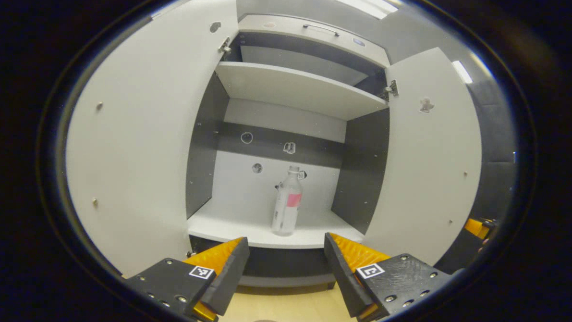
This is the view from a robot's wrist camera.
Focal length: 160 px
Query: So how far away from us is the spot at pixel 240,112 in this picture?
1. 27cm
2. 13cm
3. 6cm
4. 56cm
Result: 4
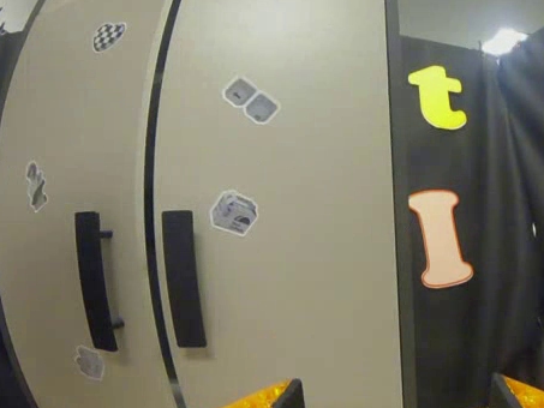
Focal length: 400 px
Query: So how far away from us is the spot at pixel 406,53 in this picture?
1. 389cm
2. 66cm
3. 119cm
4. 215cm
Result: 3
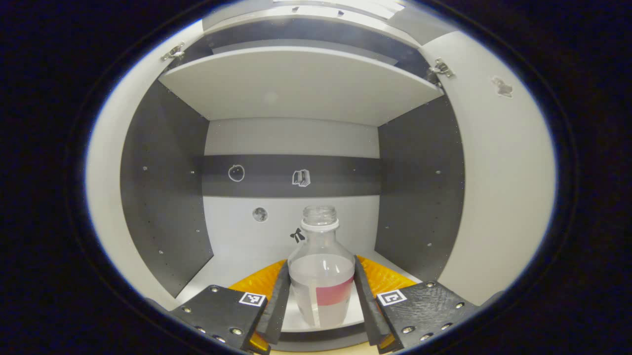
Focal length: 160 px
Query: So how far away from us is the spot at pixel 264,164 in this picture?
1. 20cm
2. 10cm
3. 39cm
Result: 3
